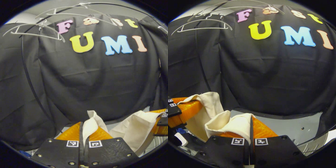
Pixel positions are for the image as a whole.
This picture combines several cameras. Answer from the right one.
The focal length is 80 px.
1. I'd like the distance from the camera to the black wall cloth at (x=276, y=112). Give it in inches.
Around 35.7 inches.
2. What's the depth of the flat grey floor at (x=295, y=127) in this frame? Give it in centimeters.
Estimated at 66.9 centimeters.
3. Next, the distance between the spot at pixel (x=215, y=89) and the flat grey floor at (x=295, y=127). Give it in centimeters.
Close to 122.8 centimeters.
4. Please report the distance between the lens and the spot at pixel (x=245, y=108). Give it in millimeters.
1071 millimeters.
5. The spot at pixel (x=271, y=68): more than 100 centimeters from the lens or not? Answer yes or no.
No
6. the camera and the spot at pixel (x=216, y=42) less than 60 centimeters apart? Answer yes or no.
No
